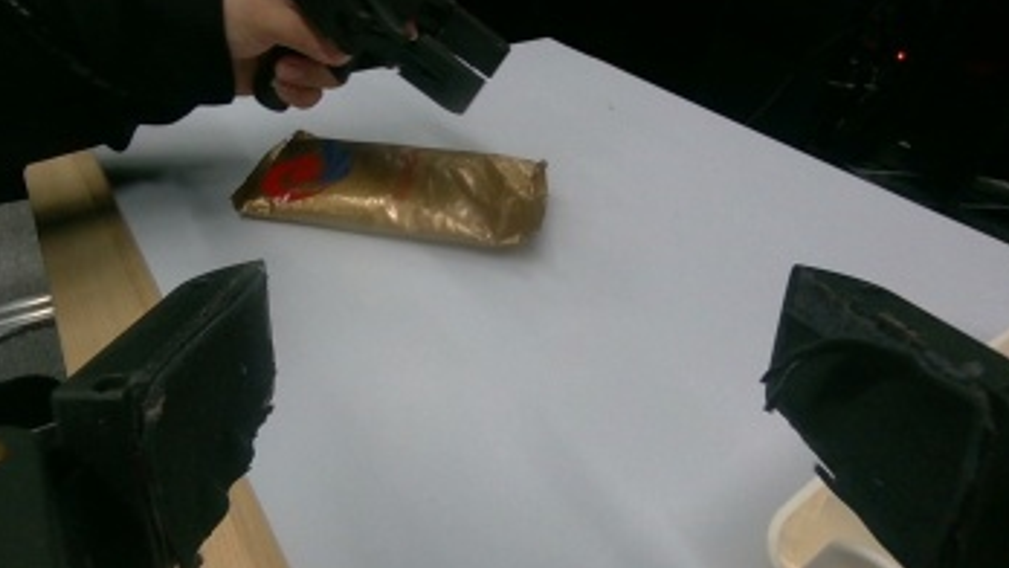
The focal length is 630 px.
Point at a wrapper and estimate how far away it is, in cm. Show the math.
Position in the image: (447, 195)
Edge pixels: (253, 172), (544, 206)
Apparent size = √((544 - 253)² + (206 - 172)²) = 293 px
Physical size ≈ 19.3 cm
Depth = focal length × physical size / apparent size = 630 × 19.3 / 293 = 41.5 cm
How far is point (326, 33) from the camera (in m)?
0.33
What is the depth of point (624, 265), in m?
0.39
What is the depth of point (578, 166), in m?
0.49
